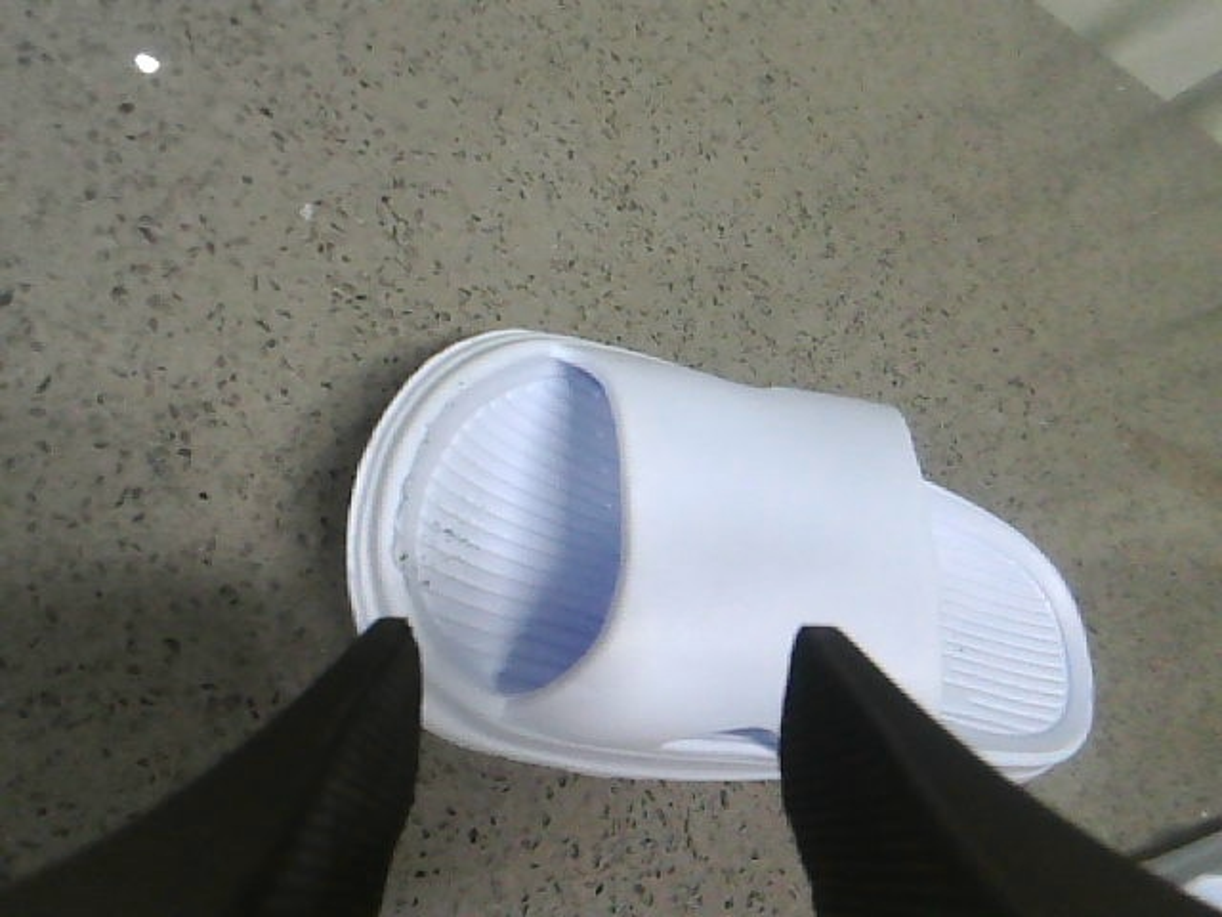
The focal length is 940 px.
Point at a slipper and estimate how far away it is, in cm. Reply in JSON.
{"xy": [604, 533], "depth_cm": 19.1}
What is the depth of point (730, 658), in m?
0.189
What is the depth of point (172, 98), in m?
0.204
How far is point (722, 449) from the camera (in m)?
0.204
